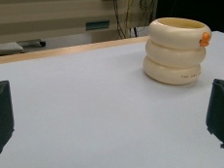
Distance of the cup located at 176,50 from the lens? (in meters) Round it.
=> 0.35 m
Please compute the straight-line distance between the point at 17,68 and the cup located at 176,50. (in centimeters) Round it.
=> 29 cm
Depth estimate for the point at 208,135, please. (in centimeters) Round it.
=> 28 cm
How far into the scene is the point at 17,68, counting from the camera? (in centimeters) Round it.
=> 40 cm
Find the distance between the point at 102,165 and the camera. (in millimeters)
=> 219 mm
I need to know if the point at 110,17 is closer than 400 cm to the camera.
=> yes
